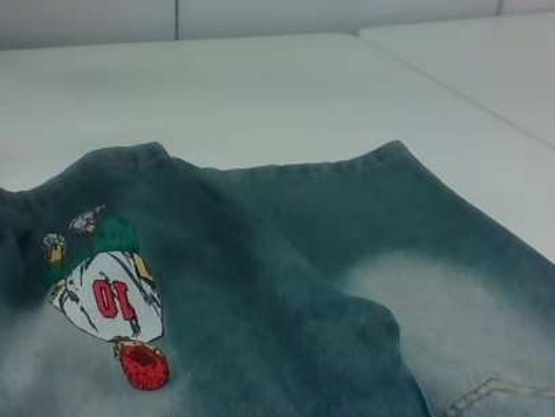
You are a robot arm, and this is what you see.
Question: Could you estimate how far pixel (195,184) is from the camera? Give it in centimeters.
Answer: Roughly 53 cm.

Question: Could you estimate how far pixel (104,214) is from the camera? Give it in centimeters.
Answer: Roughly 50 cm.

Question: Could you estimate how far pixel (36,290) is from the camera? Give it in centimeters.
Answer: Roughly 43 cm.

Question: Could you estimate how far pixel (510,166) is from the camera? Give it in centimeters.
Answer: Roughly 61 cm.

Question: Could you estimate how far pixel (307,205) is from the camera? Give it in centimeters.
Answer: Roughly 54 cm.

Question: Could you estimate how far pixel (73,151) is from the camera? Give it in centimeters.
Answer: Roughly 59 cm.

